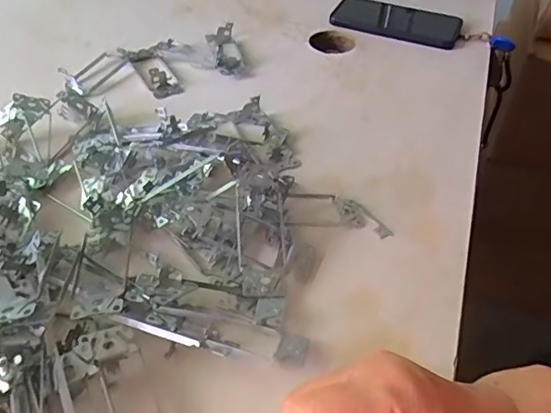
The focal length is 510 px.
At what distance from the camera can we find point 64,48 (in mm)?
618

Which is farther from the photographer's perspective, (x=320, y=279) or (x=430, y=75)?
(x=430, y=75)

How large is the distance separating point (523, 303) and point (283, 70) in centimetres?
89.6

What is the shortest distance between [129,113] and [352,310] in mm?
327

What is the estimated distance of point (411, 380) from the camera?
24.9 cm

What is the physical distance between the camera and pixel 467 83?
58.8 cm

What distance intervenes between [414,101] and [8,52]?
1.588 ft

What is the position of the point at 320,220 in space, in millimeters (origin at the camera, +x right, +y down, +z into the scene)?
(37, 12, 422)

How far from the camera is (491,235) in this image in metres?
1.09

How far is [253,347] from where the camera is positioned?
13.68 inches

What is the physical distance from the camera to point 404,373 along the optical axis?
253mm

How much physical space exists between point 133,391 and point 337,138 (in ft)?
1.00

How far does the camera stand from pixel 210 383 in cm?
32.7

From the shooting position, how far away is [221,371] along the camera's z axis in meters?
0.33

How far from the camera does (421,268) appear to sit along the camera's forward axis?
0.40 meters

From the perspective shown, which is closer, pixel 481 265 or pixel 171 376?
pixel 171 376

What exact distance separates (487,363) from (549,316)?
184 millimetres

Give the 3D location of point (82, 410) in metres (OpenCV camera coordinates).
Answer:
(-0.118, 0.124, 0.311)

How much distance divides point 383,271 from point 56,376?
0.24 meters

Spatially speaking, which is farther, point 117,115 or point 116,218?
point 117,115

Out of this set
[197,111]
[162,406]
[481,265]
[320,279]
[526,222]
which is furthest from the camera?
[481,265]

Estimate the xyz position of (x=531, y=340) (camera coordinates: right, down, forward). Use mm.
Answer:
(599, 314, 1196)

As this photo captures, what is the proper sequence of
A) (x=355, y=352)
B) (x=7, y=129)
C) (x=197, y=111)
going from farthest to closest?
(x=197, y=111)
(x=7, y=129)
(x=355, y=352)
